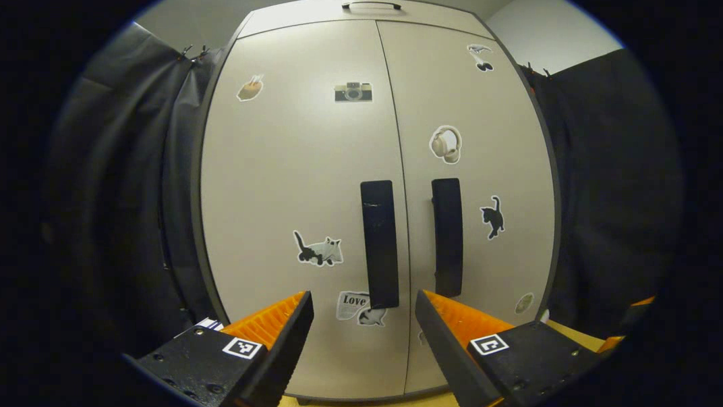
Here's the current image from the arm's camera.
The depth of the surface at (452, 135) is 9.0 inches.
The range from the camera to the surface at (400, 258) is 8.6 inches.
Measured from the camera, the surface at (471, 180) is 9.0 inches away.
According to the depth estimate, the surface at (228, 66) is 8.2 inches from the camera.
